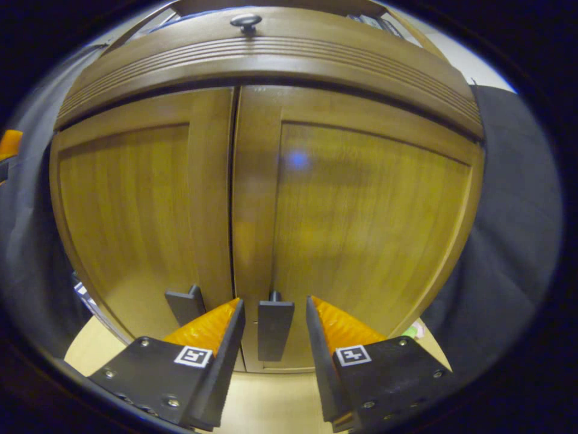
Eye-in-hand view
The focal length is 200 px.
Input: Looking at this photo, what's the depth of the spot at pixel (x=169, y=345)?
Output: 56 mm
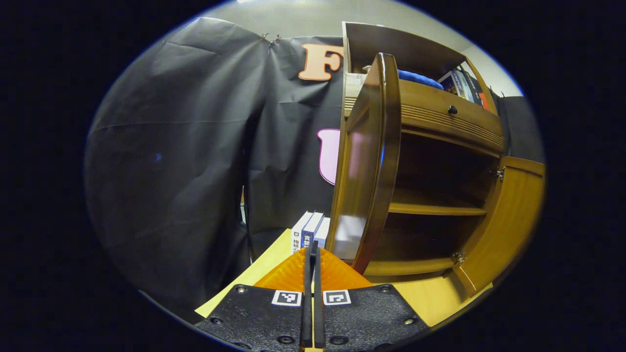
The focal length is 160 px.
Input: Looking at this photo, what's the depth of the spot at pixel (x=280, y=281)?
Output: 79 mm
